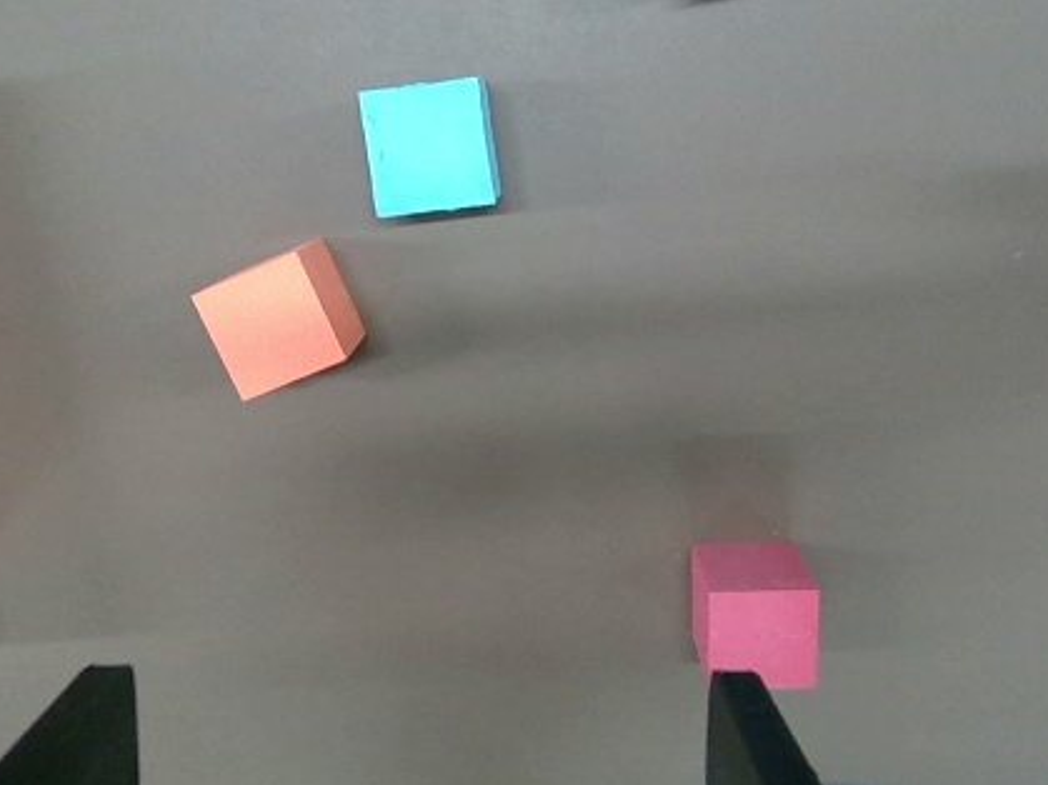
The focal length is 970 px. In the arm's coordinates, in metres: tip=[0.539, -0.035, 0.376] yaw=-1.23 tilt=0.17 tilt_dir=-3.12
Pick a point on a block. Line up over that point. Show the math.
Block: at (283, 321)
Where the gripper would land: (505, 268)
Offset right in the image ≈ -0.108 m
Offset up in the image ≈ -0.014 m
Image right, in the arm's axes = (cos(yaw), sin(yaw)) = (cos(-1.23), sin(-1.23)) = (0.334, -0.942)
Image up, in the arm's axes = (-sin(yaw), cos(yaw)) = (0.942, 0.334)
Move = offset right * image right + offset up * image up = -0.108 * (0.334, -0.942) + (-0.014) * (0.942, 0.334) = (-0.049, 0.097) m
New position = tip + move = (0.539, -0.035) + (-0.049, 0.097) = (0.490, 0.062) m
Length of the move = sqrt((-0.049)^2 + 0.097^2) = 0.109 m
Lined up before moving (within 0.02 m)? 0.109 >= 0.02, so no
